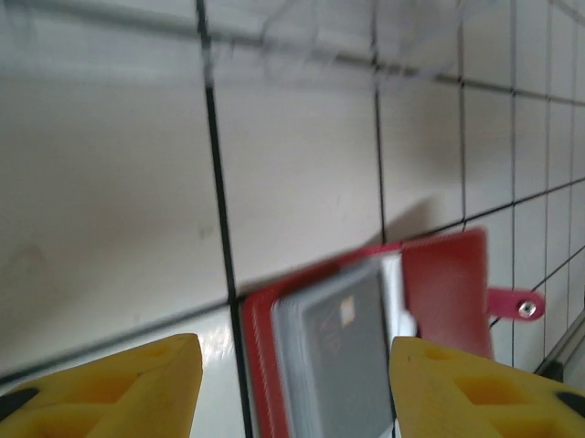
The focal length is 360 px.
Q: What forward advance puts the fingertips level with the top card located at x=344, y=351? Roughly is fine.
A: approx. 5 cm
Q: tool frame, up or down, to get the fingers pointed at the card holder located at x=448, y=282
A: down
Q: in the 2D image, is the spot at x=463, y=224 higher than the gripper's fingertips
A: yes
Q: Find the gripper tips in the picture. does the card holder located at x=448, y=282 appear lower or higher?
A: higher
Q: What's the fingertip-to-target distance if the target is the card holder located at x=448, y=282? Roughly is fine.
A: approx. 14 cm
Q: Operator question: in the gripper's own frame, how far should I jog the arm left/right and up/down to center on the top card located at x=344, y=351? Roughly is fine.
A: right: 2 cm / down: 6 cm
